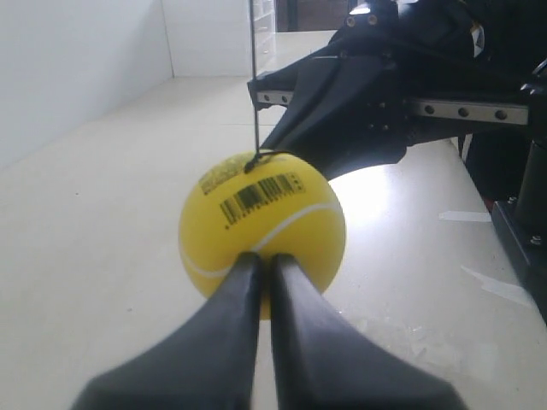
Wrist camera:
the spot at pixel [441, 307] rearward offset from the spot at pixel [192, 340]	286 millimeters.
the spot at pixel [248, 41] rearward offset from the ball near [262, 226]	1005 millimeters.
the spot at pixel [110, 299] rearward offset from the spot at pixel [25, 379]	72 millimeters.
the spot at pixel [194, 304] rearward offset from the spot at pixel [303, 225]	245 millimeters.
